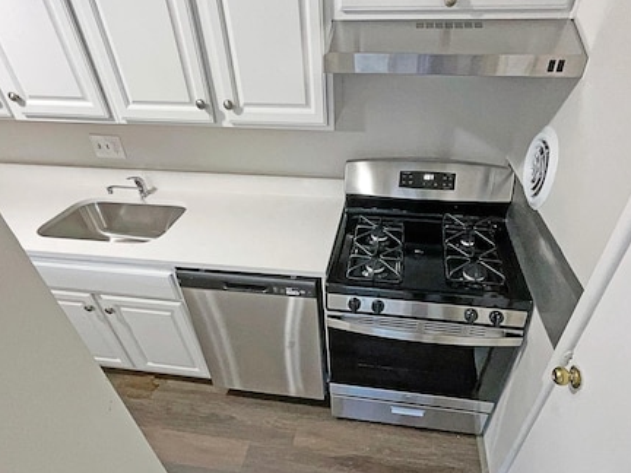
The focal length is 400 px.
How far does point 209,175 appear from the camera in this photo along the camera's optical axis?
1964mm

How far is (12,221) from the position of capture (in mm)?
1802

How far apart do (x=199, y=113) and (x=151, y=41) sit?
0.26m

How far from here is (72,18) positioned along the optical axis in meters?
1.48

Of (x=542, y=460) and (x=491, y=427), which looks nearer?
(x=542, y=460)

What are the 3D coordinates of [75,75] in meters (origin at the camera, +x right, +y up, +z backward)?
(-0.87, 0.58, -1.59)

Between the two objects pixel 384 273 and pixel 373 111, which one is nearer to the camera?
pixel 384 273

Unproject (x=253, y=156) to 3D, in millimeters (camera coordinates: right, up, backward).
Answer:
(-274, 356, -1900)

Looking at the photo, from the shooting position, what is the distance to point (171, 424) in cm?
187

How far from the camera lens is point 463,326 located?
130 cm

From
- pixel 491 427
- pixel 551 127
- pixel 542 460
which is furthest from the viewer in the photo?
pixel 491 427

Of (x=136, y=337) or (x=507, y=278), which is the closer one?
(x=507, y=278)

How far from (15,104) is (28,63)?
0.69 feet

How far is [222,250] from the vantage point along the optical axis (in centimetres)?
152

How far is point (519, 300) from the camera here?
1.23 meters

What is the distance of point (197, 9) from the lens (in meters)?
1.38

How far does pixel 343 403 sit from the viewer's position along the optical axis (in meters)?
1.72

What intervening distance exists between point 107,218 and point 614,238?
206cm

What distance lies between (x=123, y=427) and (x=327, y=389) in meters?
1.26

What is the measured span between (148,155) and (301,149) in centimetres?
75

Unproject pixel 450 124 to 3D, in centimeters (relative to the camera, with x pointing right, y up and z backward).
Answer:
(56, 45, -166)

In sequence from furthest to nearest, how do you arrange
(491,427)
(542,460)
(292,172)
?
(292,172), (491,427), (542,460)

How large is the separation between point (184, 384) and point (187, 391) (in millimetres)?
49
